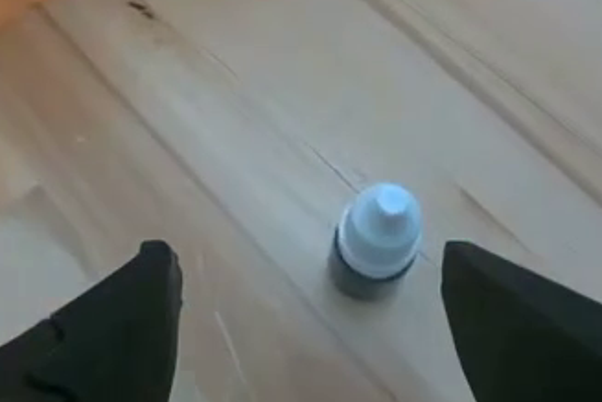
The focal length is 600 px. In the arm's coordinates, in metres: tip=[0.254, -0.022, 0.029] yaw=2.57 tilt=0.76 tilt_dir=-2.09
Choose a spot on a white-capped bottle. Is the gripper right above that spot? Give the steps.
White-capped bottle: at (378, 229)
Going straight down, the gripper lands at: (306, 305)
Offset right in the picture: about 0.013 m
Offset up in the picture: about 0.007 m
Picture right, in the arm's axes = (cos(yaw), sin(yaw)) = (cos(2.57), sin(2.57)) = (-0.841, 0.541)
Picture up, in the arm's axes = (-sin(yaw), cos(yaw)) = (-0.541, -0.841)
Move = offset right * picture right + offset up * picture up = 0.013 * (-0.841, 0.541) + 0.007 * (-0.541, -0.841) = (-0.015, 0.001) m
New position = tip + move = (0.254, -0.022) + (-0.015, 0.001) = (0.239, -0.021) m
Length of the move = sqrt((-0.015)^2 + 0.001^2) = 0.015 m
Lined up (within 0.02 m)? 0.015 < 0.02, so yes
